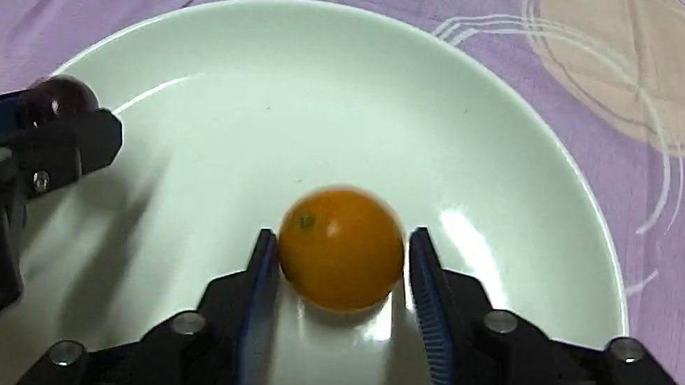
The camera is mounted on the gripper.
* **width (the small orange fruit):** 0.032 m
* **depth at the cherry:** 0.112 m
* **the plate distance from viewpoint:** 0.180 m
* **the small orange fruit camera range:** 0.098 m
